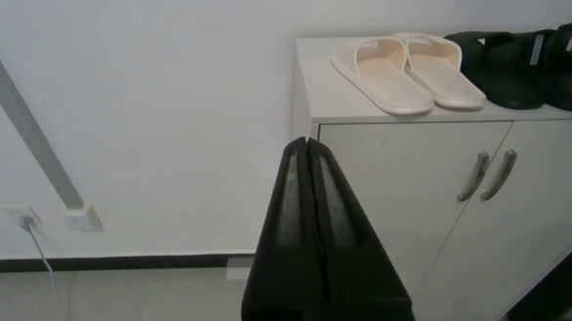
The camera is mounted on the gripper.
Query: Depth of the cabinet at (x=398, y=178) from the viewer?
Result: 38.1 cm
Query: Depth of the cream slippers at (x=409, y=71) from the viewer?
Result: 37.9 cm
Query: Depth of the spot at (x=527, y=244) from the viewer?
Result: 50.2 cm
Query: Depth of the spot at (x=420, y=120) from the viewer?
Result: 33.0 cm
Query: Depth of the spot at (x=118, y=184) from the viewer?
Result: 67.0 cm
